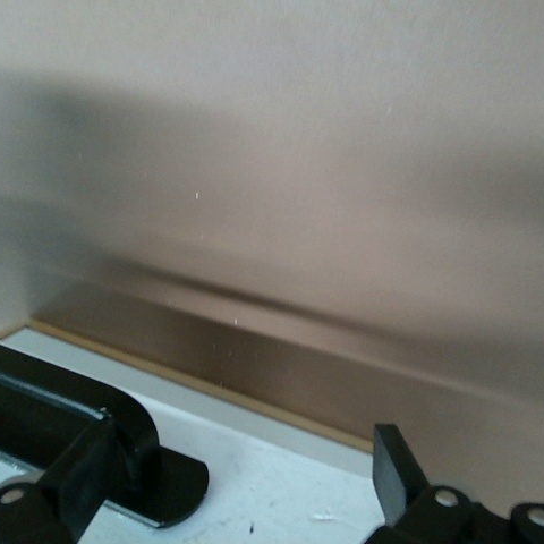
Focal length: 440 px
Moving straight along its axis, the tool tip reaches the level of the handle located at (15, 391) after 0.053 metres.
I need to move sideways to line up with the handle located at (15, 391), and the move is 0.119 metres to the left.
